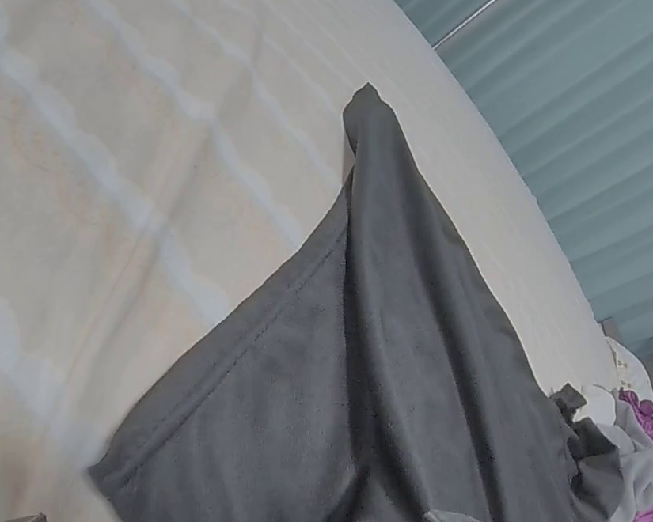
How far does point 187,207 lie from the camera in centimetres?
17.3

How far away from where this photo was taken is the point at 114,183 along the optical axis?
15.0cm

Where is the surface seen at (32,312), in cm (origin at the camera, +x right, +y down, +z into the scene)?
(-9.0, 1.4, 10.5)

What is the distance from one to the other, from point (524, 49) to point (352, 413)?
1609mm

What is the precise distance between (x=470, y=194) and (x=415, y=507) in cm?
47.0

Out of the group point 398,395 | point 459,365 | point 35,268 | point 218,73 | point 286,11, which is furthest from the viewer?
point 286,11

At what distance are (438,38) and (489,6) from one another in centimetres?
21.4

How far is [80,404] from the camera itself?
103mm

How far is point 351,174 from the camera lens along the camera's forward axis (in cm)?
30.1

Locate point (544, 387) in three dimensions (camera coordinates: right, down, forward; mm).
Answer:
(274, 146, 474)

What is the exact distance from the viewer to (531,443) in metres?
0.349

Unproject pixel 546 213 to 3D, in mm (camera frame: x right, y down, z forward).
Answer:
(874, -204, 1593)

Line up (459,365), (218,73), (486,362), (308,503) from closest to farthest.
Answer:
(308,503)
(218,73)
(459,365)
(486,362)

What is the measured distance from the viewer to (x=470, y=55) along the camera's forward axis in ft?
4.745

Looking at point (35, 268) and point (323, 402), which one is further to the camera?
point (323, 402)

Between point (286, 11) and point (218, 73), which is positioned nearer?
point (218, 73)

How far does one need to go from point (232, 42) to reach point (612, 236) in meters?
1.726

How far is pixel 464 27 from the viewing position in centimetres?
140.4

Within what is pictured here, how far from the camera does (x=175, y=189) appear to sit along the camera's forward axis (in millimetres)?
173

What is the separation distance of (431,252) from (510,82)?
141.9cm

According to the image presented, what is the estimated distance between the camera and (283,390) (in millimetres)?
163

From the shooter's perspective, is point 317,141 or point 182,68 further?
point 317,141

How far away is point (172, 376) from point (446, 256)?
0.831ft
